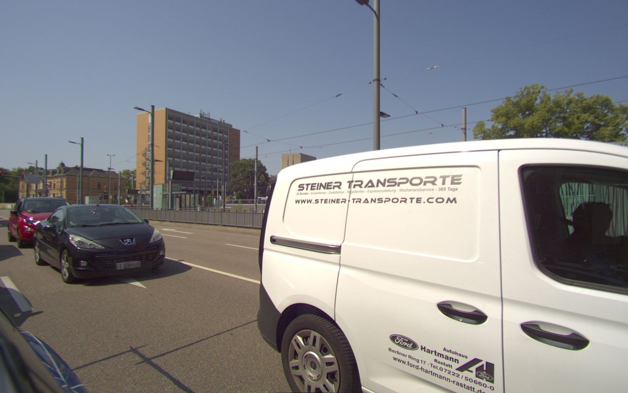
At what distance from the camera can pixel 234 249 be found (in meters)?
10.6

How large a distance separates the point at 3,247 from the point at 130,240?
827cm

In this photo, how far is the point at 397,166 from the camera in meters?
1.98

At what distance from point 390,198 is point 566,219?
2.69 ft

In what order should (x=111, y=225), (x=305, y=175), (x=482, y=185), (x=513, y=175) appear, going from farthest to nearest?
(x=111, y=225), (x=305, y=175), (x=482, y=185), (x=513, y=175)

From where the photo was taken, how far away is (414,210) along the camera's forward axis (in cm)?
175

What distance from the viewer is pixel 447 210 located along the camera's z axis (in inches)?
64.4

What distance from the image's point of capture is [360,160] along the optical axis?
86.4 inches

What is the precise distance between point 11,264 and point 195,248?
4.38 meters

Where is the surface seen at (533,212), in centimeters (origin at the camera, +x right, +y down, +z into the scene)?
(98, 7, 142)

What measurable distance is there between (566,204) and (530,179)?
0.17 m

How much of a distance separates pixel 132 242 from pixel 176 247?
4.92 m

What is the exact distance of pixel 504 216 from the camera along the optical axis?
1.47 metres

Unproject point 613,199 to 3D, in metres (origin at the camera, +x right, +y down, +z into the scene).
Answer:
(1.28, 0.02, 1.37)

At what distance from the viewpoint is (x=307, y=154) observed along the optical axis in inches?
99.0

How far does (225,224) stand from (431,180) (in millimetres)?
17194

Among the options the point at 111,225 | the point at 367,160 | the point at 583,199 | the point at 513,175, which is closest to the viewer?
the point at 583,199

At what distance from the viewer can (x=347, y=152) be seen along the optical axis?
2331 millimetres

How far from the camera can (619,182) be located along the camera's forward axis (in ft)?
4.47

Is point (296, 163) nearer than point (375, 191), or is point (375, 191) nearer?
point (375, 191)

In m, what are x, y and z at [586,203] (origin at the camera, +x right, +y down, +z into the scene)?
(1.26, 0.04, 1.48)

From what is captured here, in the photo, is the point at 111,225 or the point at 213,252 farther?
the point at 213,252

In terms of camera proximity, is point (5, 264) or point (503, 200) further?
point (5, 264)
